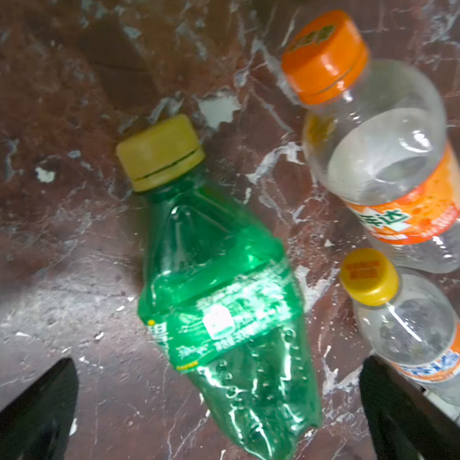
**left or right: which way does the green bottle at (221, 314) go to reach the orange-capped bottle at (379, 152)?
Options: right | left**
right

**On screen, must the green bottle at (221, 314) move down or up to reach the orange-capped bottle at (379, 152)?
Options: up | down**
up

